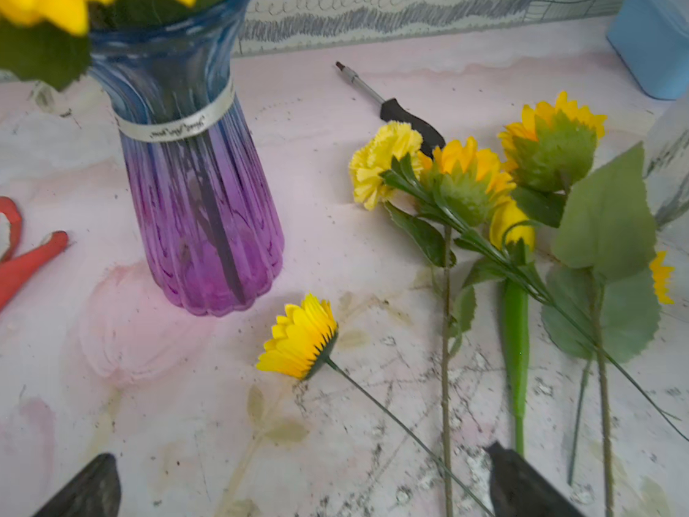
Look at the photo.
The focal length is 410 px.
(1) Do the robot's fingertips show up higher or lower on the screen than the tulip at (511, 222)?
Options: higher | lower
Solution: lower
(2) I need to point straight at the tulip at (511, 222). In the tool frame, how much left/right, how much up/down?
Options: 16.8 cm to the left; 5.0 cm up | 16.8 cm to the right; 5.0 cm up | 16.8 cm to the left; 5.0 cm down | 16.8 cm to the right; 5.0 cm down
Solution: 16.8 cm to the right; 5.0 cm down
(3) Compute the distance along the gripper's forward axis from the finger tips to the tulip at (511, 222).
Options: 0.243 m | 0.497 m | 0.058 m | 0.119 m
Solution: 0.243 m
